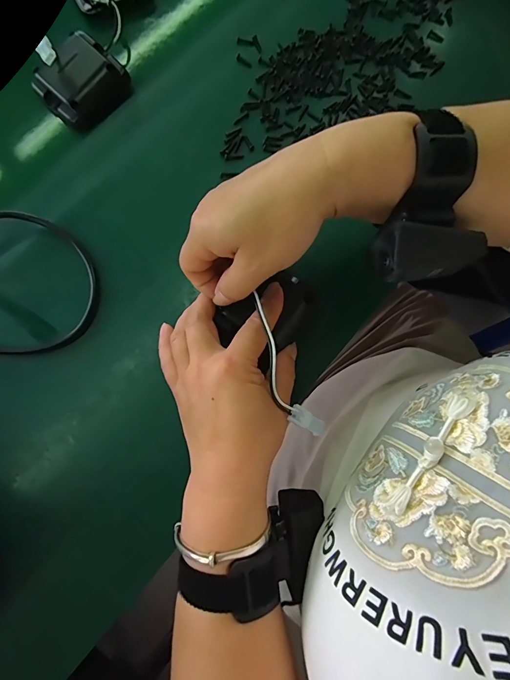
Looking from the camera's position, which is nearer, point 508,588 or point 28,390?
point 508,588

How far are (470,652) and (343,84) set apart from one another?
41.7cm

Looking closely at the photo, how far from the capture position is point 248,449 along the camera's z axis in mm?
218

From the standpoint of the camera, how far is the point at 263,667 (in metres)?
0.205

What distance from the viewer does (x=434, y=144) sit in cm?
19.0

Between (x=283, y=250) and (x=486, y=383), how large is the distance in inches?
5.59

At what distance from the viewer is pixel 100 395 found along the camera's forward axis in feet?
0.909

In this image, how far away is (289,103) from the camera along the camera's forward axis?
332mm

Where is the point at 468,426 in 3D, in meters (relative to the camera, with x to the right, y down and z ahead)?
(0.121, 0.049, 0.202)

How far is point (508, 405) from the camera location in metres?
0.190

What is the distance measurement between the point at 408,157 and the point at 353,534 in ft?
0.693

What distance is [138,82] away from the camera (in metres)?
0.344

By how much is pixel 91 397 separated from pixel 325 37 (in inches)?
15.49

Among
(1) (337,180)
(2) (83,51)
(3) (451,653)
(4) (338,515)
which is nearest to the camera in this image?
(3) (451,653)

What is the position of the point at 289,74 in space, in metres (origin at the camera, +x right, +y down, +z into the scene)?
(0.033, -0.251, 0.336)

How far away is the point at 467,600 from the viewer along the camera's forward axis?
0.155m

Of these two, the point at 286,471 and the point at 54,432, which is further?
the point at 286,471

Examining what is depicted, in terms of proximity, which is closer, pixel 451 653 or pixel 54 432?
pixel 451 653

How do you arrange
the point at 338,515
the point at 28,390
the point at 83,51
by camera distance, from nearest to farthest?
the point at 338,515 → the point at 28,390 → the point at 83,51

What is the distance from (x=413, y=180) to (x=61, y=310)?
0.270 meters

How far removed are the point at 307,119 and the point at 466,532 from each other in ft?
1.122

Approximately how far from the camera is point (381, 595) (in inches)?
6.96

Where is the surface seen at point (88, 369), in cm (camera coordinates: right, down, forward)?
(-13.0, 2.3, 27.7)
